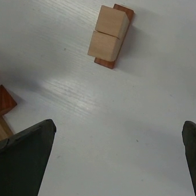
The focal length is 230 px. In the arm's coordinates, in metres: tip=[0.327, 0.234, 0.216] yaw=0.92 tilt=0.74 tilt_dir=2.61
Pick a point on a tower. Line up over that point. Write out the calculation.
Tower: pixel (109, 38)
Spot straight below the gripper: (137, 91)
Error right in the picture ≈ -0.028 m
Error up in the picture ≈ 0.072 m
Picture right, in the arm's axes = (cos(yaw), sin(yaw)) = (cos(0.92), sin(0.92)) = (0.606, 0.796)
Picture up, in the arm's axes = (-sin(yaw), cos(yaw)) = (-0.796, 0.606)
Move = error right × picture right + error up × picture up = -0.028 × (0.606, 0.796) + 0.072 × (-0.796, 0.606) = (-0.074, 0.021) m
Goal = tip + move = (0.327, 0.234) + (-0.074, 0.021) = (0.253, 0.255) m
Length of the move = √((-0.074)² + 0.021²) = 0.077 m
Lined up before the move (within 0.02 m)? 0.077 ≥ 0.02, so no
